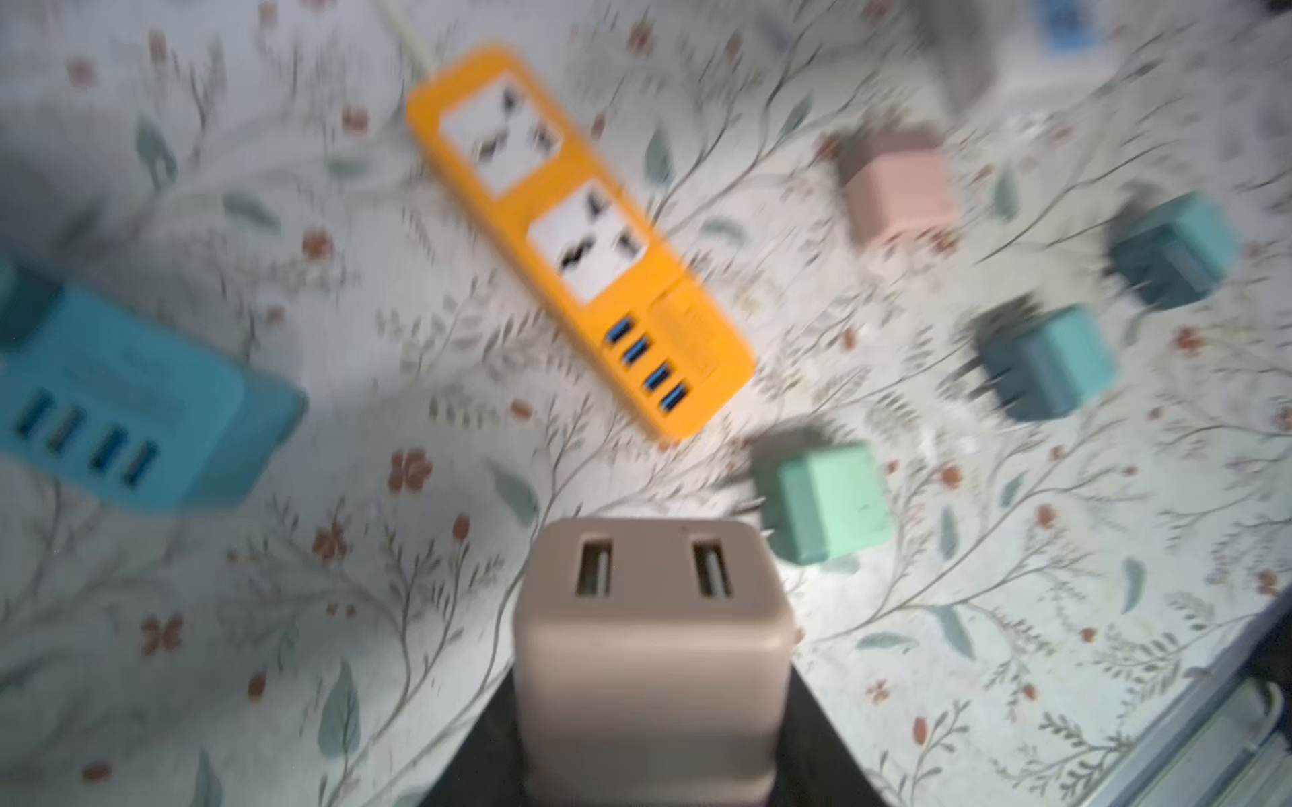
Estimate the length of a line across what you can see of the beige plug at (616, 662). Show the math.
Physical span: about 3.9 cm
Endpoints: (514, 662), (790, 662)
Span in pixels = 790 - 514 = 276 px
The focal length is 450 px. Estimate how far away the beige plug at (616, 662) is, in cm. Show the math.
Depth = focal length * physical span / span in pixels = 450 * 3.9 / 276 = 6.4 cm
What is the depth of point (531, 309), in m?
0.195
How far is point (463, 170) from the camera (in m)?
0.167
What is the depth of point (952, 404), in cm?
22.7
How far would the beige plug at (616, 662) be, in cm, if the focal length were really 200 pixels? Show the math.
Depth = focal length * physical span / span in pixels = 200 * 3.9 / 276 = 2.8 cm
